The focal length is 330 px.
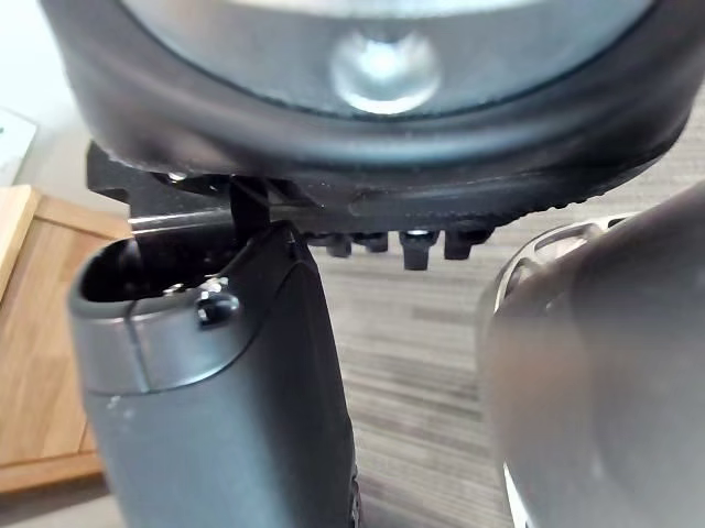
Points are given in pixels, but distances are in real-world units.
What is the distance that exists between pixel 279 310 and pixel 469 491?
2.182 ft

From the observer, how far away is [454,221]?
88 mm

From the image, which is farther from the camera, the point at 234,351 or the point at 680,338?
the point at 680,338

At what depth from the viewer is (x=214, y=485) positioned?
0.178ft

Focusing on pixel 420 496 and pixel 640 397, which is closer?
pixel 640 397

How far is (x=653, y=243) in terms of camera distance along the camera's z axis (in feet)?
0.284

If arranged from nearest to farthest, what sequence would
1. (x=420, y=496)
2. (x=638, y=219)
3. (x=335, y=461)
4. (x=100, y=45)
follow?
(x=100, y=45) < (x=335, y=461) < (x=638, y=219) < (x=420, y=496)

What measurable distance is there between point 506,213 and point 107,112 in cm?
8.0

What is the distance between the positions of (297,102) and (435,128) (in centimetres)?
2.1

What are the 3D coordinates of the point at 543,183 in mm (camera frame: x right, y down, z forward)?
(36, -17, 65)

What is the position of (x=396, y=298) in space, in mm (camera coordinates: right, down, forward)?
(76, 63, 688)

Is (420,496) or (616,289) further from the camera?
(420,496)

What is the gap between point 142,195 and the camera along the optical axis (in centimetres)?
6.1

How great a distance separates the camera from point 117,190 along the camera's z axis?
0.209 ft

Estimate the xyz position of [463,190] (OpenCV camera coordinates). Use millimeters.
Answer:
(21, -16, 67)

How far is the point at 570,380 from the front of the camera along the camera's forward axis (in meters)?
0.124

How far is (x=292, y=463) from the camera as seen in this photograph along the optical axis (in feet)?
0.201

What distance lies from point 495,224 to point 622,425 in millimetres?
74

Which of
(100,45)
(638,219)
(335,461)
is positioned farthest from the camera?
(638,219)

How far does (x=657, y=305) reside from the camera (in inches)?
3.14

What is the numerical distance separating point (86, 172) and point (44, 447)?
656mm

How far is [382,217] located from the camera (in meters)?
0.084

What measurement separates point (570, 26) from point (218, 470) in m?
0.083
